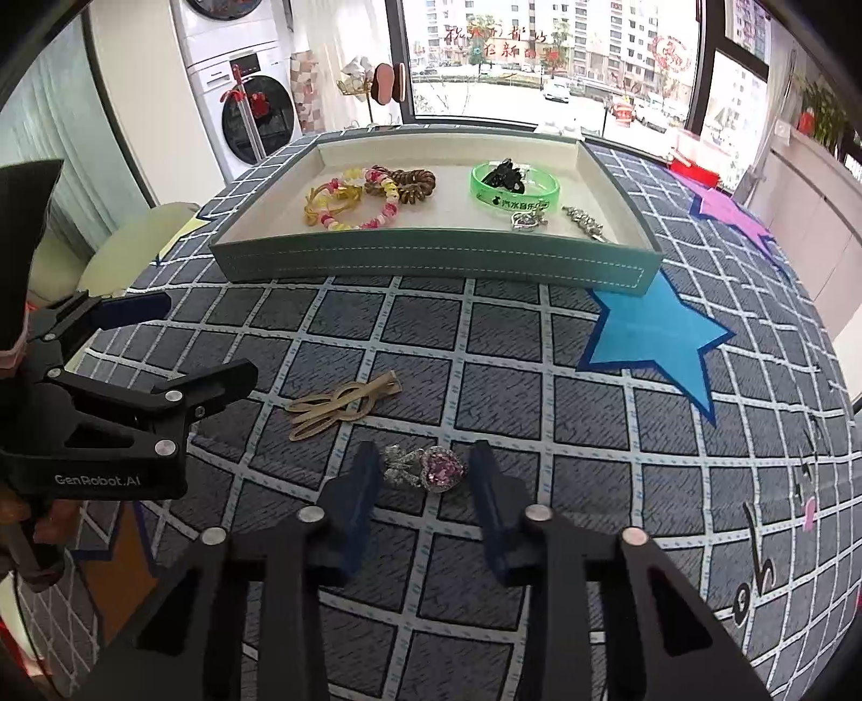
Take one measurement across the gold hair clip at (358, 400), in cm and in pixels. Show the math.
True size ≈ 5.4 cm
Endpoints: (290, 422), (400, 387)
Size in the image = √((400 - 290)² + (422 - 387)²) = 115 px
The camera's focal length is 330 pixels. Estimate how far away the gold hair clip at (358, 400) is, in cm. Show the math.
Depth = focal length × true size / size in the image = 330 × 5.4 / 115 = 15.5 cm
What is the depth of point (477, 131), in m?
0.273
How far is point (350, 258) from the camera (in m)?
0.183
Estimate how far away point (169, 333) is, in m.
0.189
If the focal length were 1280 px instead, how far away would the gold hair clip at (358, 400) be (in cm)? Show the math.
Depth = focal length × true size / size in the image = 1280 × 5.4 / 115 = 60.1 cm
